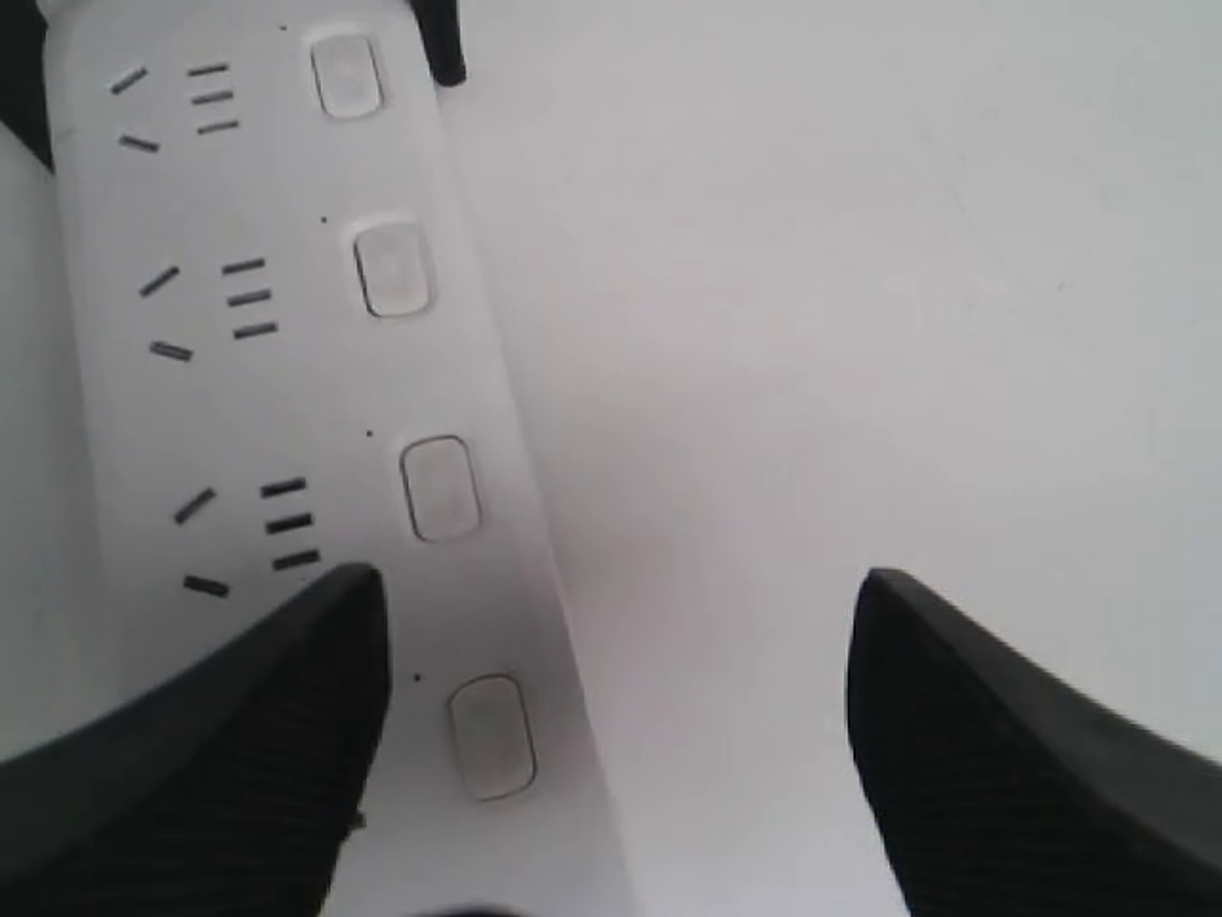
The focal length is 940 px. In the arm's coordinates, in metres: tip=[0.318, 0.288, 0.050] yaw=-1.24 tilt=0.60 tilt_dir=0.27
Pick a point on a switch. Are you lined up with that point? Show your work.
Switch: pixel (487, 736)
Where the gripper would land if it went straight down: (596, 671)
Offset right in the image ~ -0.018 m
Offset up in the image ~ -0.010 m
Image right, in the arm's axes = (cos(yaw), sin(yaw)) = (cos(-1.24), sin(-1.24)) = (0.325, -0.946)
Image up, in the arm's axes = (-sin(yaw), cos(yaw)) = (0.946, 0.325)
Move = offset right * image right + offset up * image up = -0.018 * (0.325, -0.946) + (-0.010) * (0.946, 0.325) = (-0.015, 0.014) m
New position = tip + move = (0.318, 0.288) + (-0.015, 0.014) = (0.303, 0.302) m
Length of the move = sqrt((-0.015)**2 + 0.014**2) = 0.021 m
Lined up (within 0.02 m)? 0.021 >= 0.02, so no
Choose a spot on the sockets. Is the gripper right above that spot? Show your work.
Sockets: pixel (237, 535)
Where the gripper would land if it went straight down: (596, 671)
Offset right in the image ~ -0.061 m
Offset up in the image ~ 0.021 m
Image right, in the arm's axes = (cos(yaw), sin(yaw)) = (cos(-1.24), sin(-1.24)) = (0.325, -0.946)
Image up, in the arm's axes = (-sin(yaw), cos(yaw)) = (0.946, 0.325)
Move = offset right * image right + offset up * image up = -0.061 * (0.325, -0.946) + 0.021 * (0.946, 0.325) = (0.000, 0.065) m
New position = tip + move = (0.318, 0.288) + (0.000, 0.065) = (0.318, 0.353) m
Length of the move = sqrt(0.000**2 + 0.065**2) = 0.065 m
Lined up (within 0.02 m)? 0.065 >= 0.02, so no
